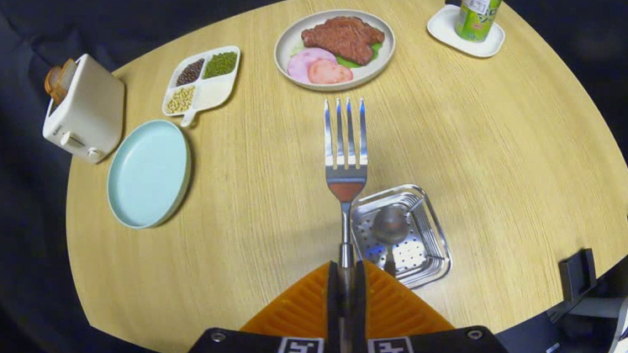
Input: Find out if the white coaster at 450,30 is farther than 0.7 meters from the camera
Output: no
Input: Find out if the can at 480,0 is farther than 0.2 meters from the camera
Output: yes
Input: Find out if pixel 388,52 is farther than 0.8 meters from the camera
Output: no
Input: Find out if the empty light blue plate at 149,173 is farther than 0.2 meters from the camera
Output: yes
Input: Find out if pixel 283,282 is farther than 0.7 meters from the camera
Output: no
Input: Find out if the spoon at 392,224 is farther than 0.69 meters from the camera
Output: no
